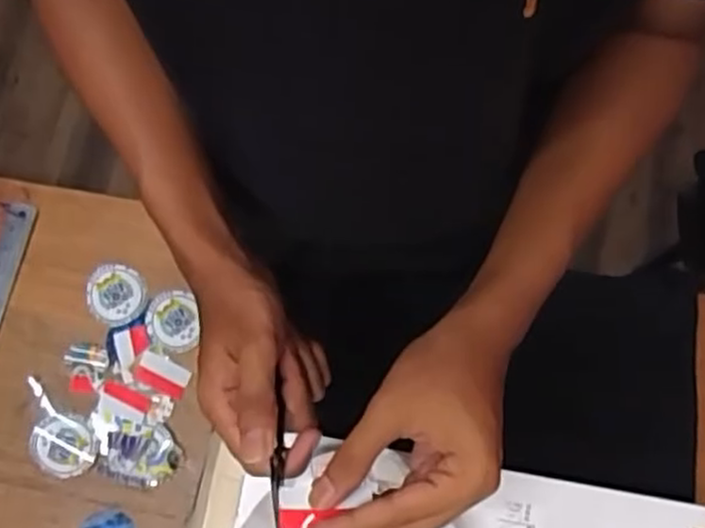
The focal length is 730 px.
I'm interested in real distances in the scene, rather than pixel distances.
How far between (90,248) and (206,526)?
1.192ft

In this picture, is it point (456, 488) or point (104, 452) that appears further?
point (104, 452)

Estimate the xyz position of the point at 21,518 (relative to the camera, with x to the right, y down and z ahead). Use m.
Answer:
(-0.318, 0.245, 0.720)

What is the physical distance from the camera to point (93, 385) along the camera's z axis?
2.458 feet

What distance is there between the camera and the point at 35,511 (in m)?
0.724

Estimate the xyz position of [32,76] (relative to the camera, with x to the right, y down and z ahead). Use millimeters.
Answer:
(-746, -439, 1732)

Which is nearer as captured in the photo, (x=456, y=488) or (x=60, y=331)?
(x=456, y=488)

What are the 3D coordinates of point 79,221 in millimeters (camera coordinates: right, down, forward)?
(-293, -46, 798)

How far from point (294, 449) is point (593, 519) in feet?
0.899

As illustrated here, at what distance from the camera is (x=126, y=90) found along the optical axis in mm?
462

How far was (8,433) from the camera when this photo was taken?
73.9 cm

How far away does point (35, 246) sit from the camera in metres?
0.782

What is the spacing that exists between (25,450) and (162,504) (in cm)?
14.8

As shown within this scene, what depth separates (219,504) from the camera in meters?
0.562

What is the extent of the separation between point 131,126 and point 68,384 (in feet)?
1.252

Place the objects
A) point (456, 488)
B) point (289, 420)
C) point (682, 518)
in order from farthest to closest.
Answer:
point (682, 518) → point (289, 420) → point (456, 488)

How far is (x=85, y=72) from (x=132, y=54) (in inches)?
1.38

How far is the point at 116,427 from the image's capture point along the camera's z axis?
73.5 centimetres

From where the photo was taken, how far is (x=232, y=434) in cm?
41.5

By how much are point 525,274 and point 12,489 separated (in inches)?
22.75

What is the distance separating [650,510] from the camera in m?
0.556

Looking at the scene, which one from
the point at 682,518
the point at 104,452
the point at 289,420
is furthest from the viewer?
the point at 104,452

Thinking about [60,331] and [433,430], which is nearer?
[433,430]
